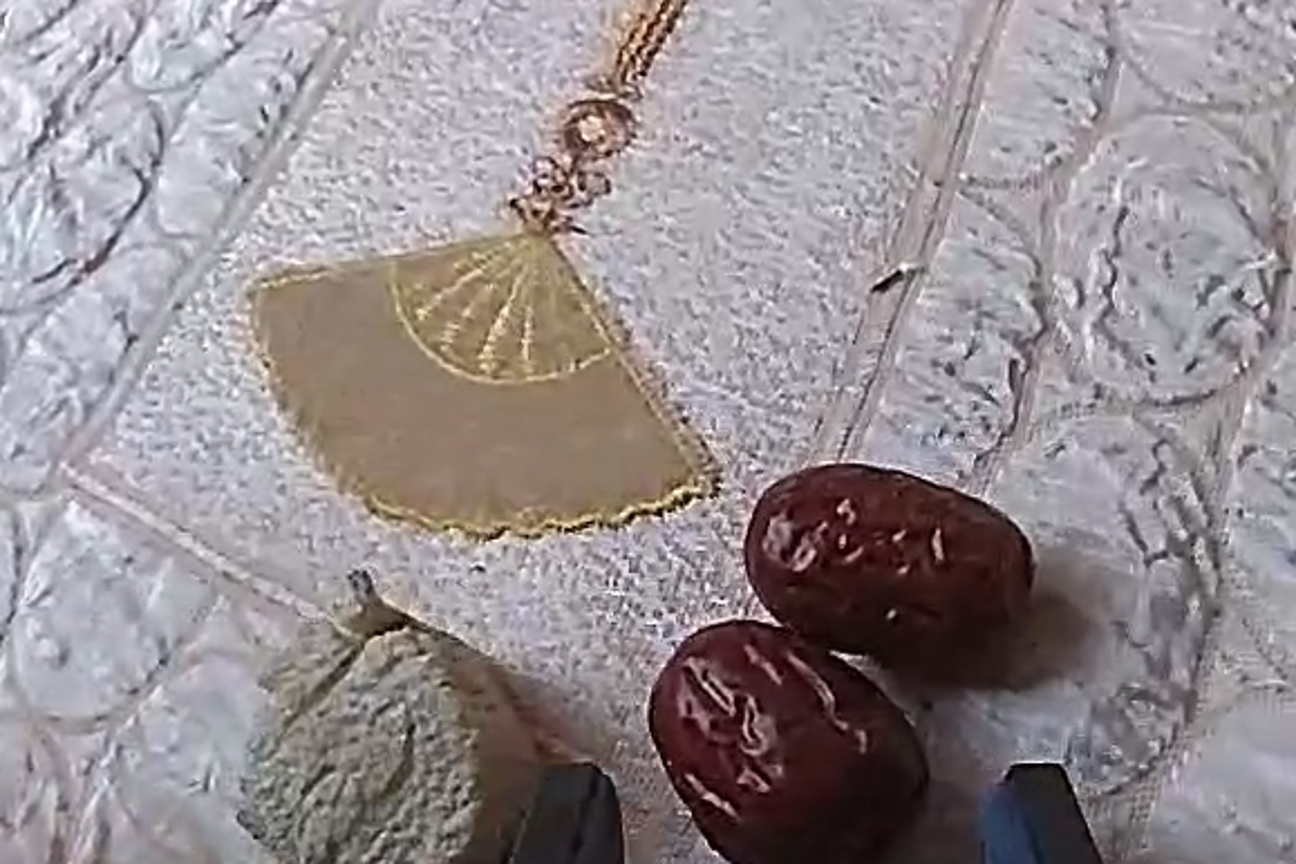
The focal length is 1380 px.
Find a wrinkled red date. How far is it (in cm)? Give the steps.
Location: (793, 764)
Edge pixels: (677, 649), (881, 853)
Apparent size = sqrt((881 - 677)**2 + (853 - 649)**2) = 288 px
Actual size ~ 2.7 cm
Depth = focal length * actual size / apparent size = 1380 * 2.7 / 288 = 12.9 cm
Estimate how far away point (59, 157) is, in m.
0.213
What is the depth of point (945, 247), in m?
0.168
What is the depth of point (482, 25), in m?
0.207
